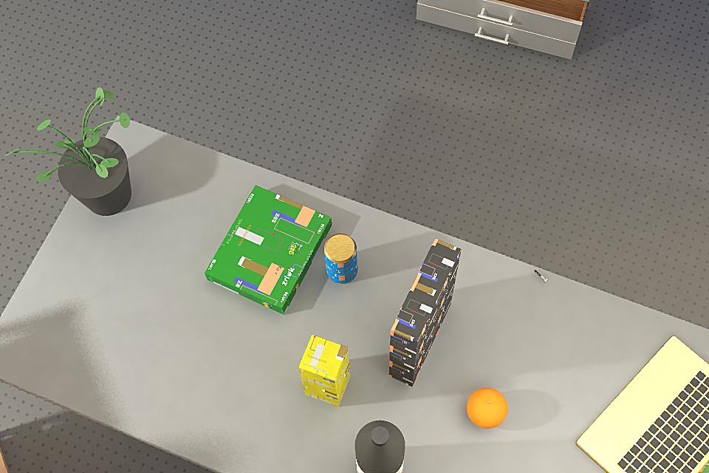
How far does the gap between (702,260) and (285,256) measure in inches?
52.92

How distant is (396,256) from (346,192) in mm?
823

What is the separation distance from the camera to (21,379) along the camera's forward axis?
6.661ft

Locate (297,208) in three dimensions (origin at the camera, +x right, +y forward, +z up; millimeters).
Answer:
(-123, 2128, 61)

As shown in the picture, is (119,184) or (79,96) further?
(79,96)

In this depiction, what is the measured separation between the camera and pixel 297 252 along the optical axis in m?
2.086

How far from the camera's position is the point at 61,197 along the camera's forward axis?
293.4 cm

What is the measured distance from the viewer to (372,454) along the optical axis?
168.8 cm

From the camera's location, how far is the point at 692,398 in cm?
197.0

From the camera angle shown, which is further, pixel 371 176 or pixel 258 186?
pixel 371 176

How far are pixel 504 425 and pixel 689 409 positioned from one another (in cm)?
36.6

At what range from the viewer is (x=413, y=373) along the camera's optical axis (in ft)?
6.293

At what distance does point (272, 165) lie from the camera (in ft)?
9.718

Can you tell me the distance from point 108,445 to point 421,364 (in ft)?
3.465

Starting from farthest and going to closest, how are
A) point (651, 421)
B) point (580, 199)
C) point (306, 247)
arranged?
point (580, 199), point (306, 247), point (651, 421)

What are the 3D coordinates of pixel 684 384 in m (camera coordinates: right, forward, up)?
(0.660, 1.983, -0.296)

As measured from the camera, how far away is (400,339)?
1766 mm
